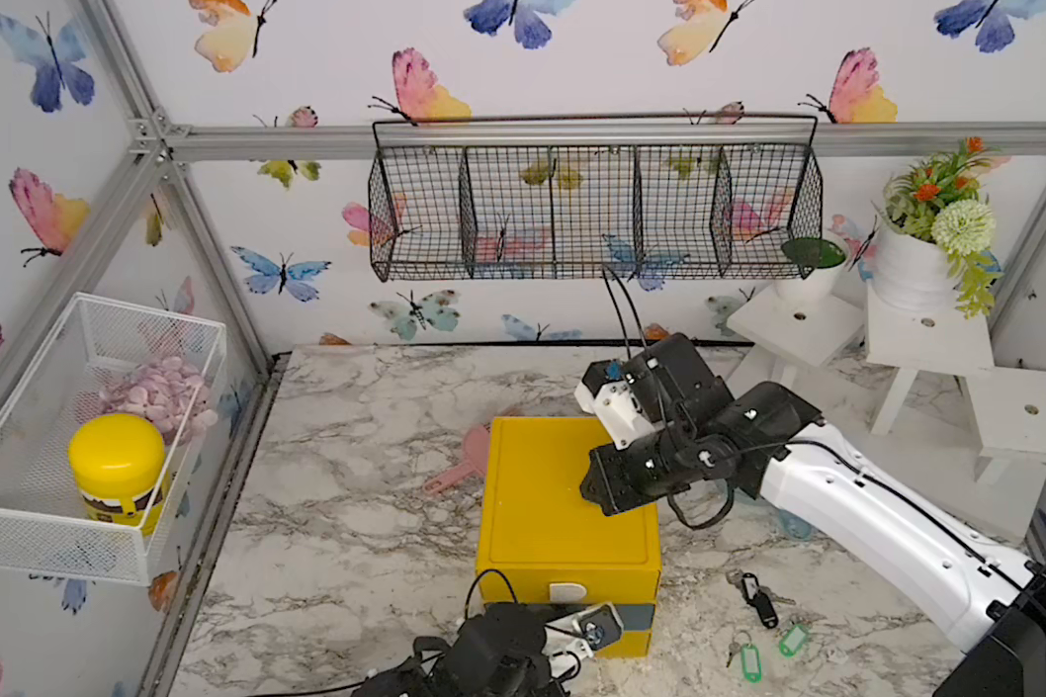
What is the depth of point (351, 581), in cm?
98.3
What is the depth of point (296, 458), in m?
1.11
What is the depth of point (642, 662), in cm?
91.0
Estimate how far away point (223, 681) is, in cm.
89.8
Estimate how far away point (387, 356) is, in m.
1.25
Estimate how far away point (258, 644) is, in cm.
92.8
